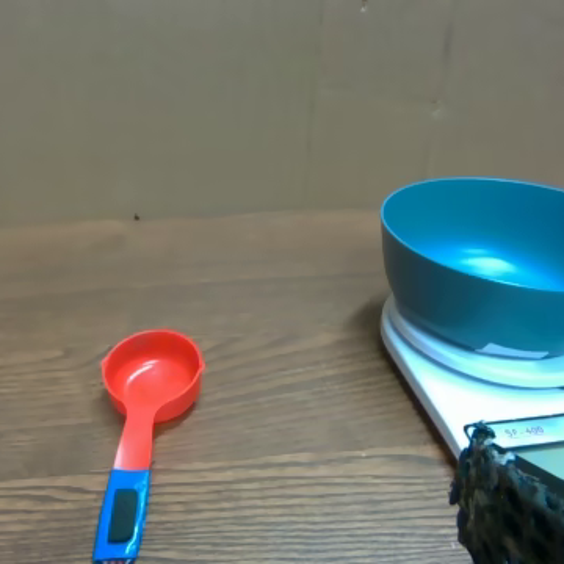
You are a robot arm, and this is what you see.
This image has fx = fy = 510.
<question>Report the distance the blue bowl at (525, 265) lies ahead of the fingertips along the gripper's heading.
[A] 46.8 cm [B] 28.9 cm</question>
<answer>[B]</answer>
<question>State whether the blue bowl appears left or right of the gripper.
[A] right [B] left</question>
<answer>[A]</answer>
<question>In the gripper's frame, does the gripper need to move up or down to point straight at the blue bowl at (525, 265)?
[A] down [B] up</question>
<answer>[A]</answer>
